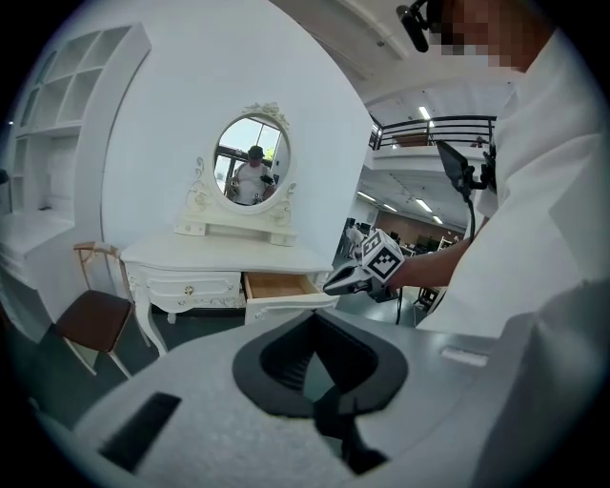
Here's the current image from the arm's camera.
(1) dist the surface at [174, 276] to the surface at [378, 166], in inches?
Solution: 154.1 inches
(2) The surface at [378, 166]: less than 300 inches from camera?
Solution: yes
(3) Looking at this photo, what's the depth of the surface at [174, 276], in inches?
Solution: 15.7 inches
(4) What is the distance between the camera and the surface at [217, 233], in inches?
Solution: 31.4 inches
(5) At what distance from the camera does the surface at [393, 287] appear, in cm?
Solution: 29.8 centimetres
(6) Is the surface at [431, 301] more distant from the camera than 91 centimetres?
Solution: yes
